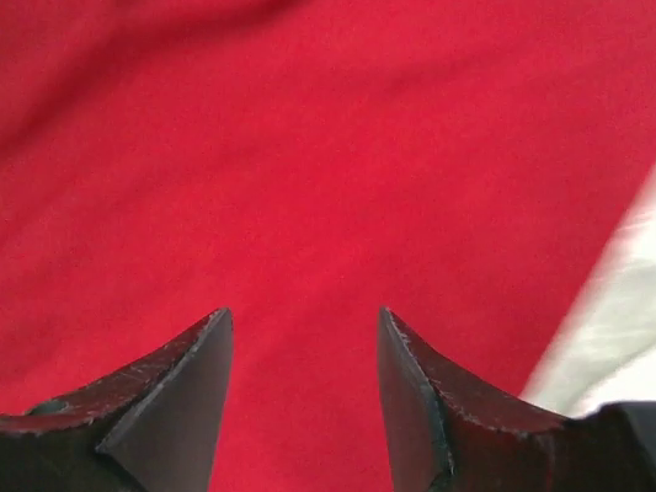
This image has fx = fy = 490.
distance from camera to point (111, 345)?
Around 31.2 centimeters
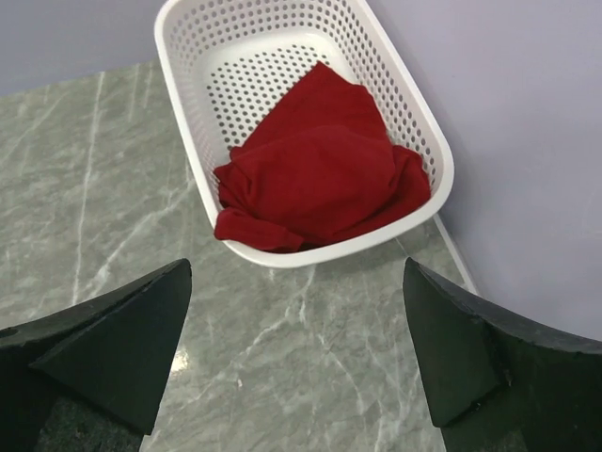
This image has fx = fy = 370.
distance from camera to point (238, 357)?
Around 36.8 centimeters
